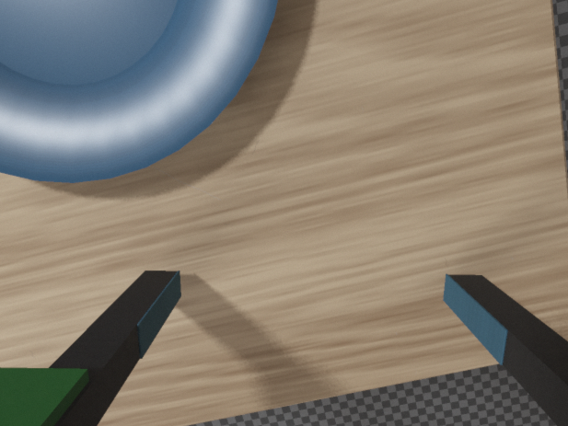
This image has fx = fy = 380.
[request] Tell me the distance between the point at x=407, y=341 and the point at x=295, y=176. Use millimeters.
[reply] The distance separating the point at x=407, y=341 and the point at x=295, y=176 is roughly 86 millimetres.
[request] Tell me the distance between the point at x=295, y=133 and the point at x=199, y=198. Use millimeters.
[reply] The distance separating the point at x=295, y=133 and the point at x=199, y=198 is roughly 45 millimetres.
[request] Tell me the distance between the point at x=101, y=277 and the point at x=400, y=407. Use millimeters.
[reply] The distance separating the point at x=101, y=277 and the point at x=400, y=407 is roughly 905 millimetres.
[request] Looking at this photo, what's the depth of the point at x=101, y=277? Use millimeters.
[reply] The distance between the lens and the point at x=101, y=277 is 159 millimetres.
